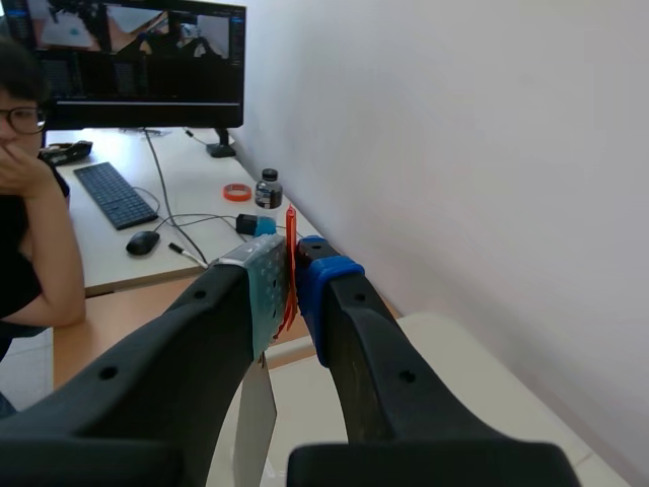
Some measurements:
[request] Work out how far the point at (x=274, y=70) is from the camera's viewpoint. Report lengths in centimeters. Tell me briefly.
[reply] Approximately 129.4 cm.
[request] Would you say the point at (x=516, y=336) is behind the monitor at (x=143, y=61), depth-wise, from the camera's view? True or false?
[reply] False
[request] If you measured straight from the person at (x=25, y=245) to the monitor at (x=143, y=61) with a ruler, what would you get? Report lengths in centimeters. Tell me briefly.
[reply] Best guess: 67.9 cm.
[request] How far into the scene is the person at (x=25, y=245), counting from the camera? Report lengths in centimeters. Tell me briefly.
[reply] Looks like 73.0 cm.
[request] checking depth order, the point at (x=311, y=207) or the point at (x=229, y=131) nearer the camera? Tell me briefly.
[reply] I'd say the point at (x=311, y=207).
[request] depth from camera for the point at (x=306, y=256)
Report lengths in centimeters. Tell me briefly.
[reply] It's about 11.4 cm away.
